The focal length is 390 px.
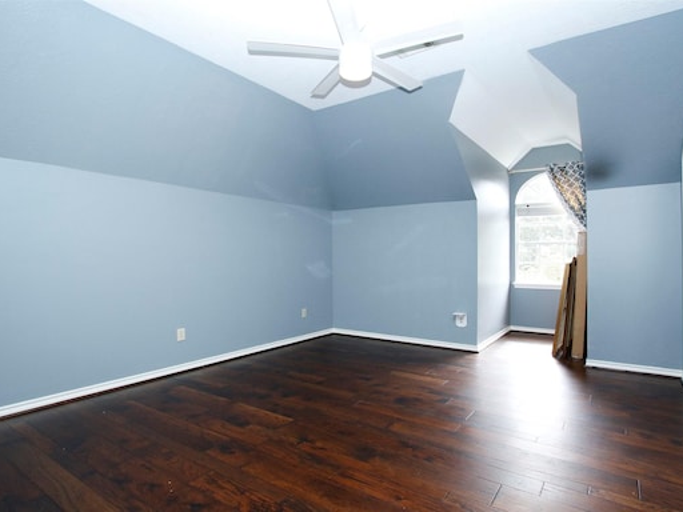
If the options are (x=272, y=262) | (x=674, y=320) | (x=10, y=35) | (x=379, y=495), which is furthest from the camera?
(x=272, y=262)

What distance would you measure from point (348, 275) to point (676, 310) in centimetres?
369

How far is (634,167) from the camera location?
343 cm

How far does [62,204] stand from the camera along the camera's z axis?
123 inches

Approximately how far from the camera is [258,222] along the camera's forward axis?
4661 millimetres

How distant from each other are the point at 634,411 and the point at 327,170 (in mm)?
3942

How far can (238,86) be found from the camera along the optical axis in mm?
3364

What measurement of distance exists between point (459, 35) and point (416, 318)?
360 cm

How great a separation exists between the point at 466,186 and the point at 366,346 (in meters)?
2.31

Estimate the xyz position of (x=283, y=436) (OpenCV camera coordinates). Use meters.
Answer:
(-0.36, 1.13, 2.44)

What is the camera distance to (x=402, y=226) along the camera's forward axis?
16.9 ft

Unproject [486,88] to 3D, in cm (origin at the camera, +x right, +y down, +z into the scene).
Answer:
(133, -153, 348)

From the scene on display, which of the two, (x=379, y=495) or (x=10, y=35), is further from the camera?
(x=10, y=35)

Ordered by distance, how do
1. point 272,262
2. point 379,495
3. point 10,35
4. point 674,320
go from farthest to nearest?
point 272,262, point 674,320, point 10,35, point 379,495

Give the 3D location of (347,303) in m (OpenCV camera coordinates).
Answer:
(0.10, 0.69, 5.60)

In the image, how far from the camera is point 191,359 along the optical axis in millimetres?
3957

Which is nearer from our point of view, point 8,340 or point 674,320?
point 8,340

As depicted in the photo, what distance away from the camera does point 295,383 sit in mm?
3479

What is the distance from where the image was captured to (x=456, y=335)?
183 inches

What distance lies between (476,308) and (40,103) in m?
4.40

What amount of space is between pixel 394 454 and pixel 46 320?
8.94 feet

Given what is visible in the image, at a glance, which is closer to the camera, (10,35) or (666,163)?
(10,35)

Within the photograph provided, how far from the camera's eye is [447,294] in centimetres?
474
